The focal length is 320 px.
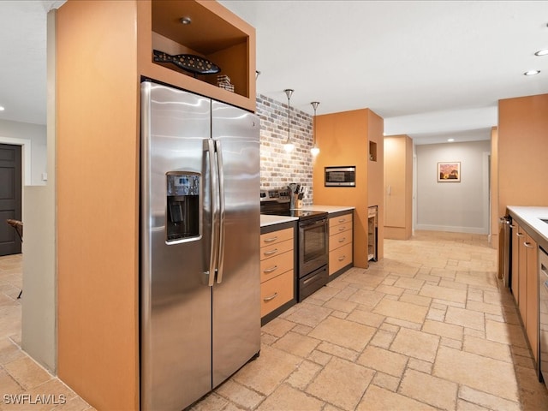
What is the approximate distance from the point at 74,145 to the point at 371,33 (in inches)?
88.1

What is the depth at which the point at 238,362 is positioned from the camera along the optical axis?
2055 mm

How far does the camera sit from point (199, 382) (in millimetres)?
1765

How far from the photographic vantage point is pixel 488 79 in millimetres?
3445

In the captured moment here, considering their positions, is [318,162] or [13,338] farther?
[318,162]

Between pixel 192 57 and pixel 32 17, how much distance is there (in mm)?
1181

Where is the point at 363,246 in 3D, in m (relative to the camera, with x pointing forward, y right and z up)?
(4.70, 1.33, -0.61)

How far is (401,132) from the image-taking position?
6.80 m

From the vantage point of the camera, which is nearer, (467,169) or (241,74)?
(241,74)

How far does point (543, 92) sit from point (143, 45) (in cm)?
469

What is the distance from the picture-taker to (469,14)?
2.18 m

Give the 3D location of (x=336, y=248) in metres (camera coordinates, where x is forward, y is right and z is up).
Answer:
(4.20, 0.83, -0.58)

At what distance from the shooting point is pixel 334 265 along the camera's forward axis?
4160 mm

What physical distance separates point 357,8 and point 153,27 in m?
1.35

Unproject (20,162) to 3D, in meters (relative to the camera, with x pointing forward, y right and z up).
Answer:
(5.84, -4.70, 0.80)

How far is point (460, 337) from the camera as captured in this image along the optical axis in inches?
101

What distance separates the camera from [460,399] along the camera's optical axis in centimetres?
182

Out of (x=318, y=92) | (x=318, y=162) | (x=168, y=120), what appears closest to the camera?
(x=168, y=120)

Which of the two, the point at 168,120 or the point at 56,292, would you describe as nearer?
the point at 168,120

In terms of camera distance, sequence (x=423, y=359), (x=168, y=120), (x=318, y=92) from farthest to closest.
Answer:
1. (x=318, y=92)
2. (x=423, y=359)
3. (x=168, y=120)

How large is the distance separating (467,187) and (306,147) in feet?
18.2

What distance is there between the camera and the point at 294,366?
216 cm

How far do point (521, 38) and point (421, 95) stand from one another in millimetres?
1528
